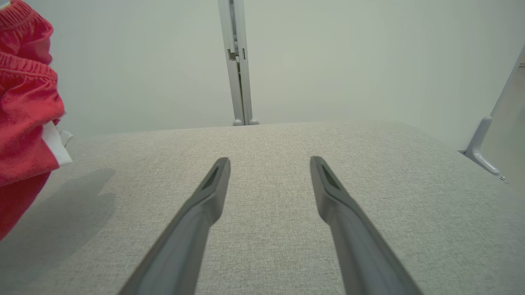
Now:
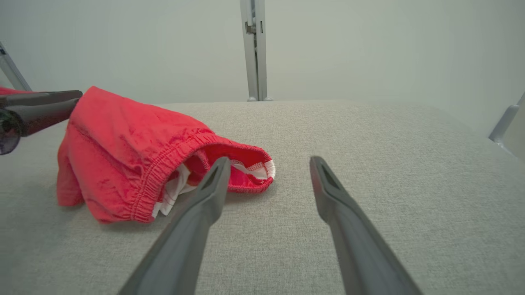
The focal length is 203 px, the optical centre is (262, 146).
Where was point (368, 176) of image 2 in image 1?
hidden
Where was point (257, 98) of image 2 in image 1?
[243, 121]
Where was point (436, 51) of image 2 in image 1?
[408, 72]
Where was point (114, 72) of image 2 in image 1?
[98, 99]
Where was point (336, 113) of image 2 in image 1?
[315, 136]
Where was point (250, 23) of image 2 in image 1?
[233, 51]
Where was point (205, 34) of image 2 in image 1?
[189, 61]
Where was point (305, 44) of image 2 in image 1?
[286, 68]
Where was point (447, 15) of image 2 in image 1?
[416, 39]
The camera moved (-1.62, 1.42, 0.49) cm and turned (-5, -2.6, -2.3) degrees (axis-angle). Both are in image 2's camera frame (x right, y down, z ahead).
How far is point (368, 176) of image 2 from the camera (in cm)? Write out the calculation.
Same point in image 1: hidden, so can't triangulate
Depth by eye ~ 24.9 cm
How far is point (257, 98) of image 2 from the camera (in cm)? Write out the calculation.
Same point in image 1: (243, 121)
Lens distortion: small
Corrected for the turn = (243, 121) rotated by (5, 2.6, 2.3) degrees = (253, 102)
Shift in x = 253 - 257 = -4 px, too small to triangulate
Depth by eye ~ 82.2 cm
